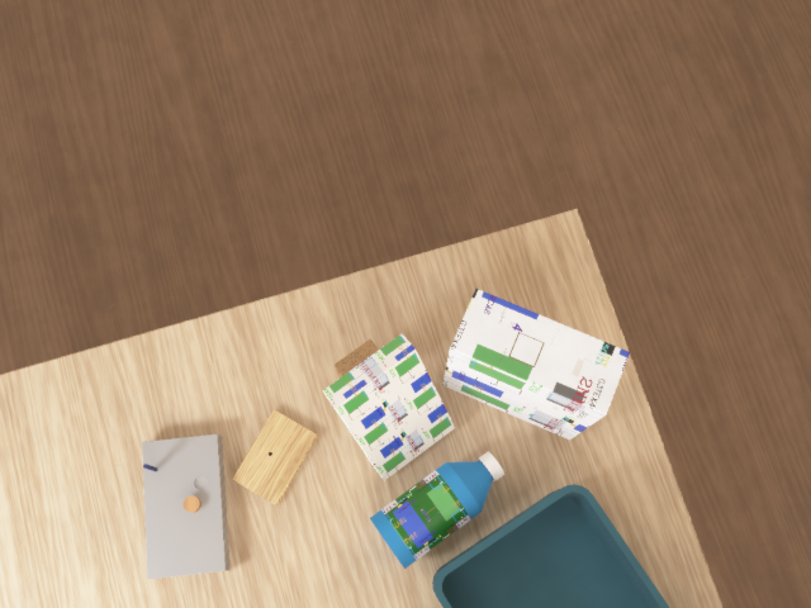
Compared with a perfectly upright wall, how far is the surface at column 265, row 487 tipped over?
90°

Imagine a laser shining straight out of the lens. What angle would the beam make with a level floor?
75°

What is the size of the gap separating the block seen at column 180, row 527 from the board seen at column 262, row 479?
0.009m

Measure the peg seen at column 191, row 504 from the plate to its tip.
0.010m

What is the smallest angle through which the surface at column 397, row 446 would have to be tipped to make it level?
61°

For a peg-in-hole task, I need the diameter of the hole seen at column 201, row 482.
0.014m

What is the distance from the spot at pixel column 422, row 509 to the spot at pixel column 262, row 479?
0.185m

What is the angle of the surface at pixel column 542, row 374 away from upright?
90°

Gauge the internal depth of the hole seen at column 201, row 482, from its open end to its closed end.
0.003m

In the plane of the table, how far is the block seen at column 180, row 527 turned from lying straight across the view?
84°

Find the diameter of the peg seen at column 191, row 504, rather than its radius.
0.017m

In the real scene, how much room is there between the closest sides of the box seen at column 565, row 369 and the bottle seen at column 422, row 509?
0.052m

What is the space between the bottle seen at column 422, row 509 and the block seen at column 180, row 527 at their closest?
0.156m

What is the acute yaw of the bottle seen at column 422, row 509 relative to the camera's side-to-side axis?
36°

